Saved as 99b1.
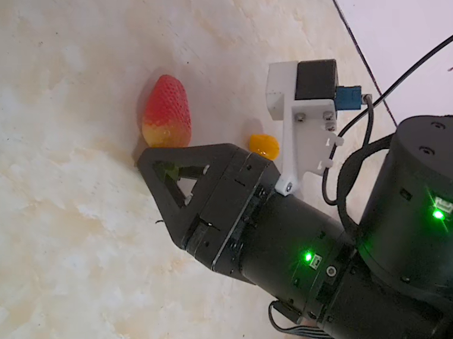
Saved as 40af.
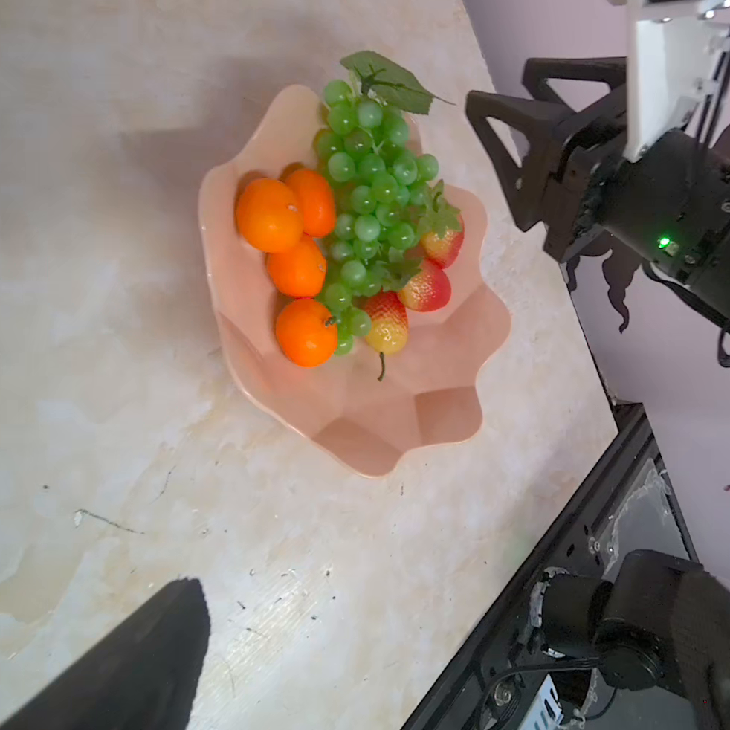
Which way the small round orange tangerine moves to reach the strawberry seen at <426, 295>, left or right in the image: right.
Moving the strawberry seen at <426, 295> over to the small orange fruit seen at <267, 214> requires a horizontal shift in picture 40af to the left.
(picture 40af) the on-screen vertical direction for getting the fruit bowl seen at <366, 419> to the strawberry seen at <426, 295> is up
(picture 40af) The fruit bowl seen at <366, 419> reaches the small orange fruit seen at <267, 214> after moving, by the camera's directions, 2.0 inches left, 4.8 inches up and 2.2 inches back.
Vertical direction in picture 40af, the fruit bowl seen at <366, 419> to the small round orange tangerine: up.
